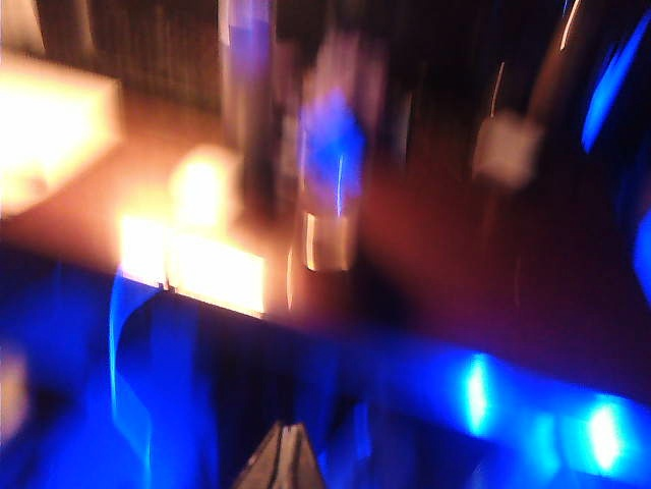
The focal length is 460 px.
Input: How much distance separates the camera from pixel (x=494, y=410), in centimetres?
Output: ~43.8 cm
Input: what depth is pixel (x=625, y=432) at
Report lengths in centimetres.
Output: ~41.3 cm
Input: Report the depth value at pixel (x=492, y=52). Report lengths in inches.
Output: ~33.7 in
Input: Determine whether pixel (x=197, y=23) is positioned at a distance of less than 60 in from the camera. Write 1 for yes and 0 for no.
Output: 1
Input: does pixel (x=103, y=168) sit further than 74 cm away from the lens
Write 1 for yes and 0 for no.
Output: 0
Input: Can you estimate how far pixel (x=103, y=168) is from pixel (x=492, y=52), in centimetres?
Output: ~69.3 cm
